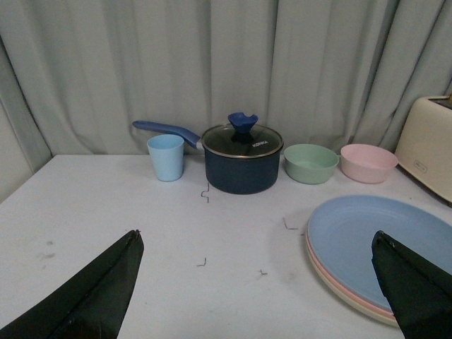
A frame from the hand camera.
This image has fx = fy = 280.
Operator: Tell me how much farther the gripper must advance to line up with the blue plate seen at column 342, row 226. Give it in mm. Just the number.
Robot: 285
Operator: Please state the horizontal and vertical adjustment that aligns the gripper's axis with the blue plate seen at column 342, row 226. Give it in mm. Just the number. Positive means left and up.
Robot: (-188, -242)
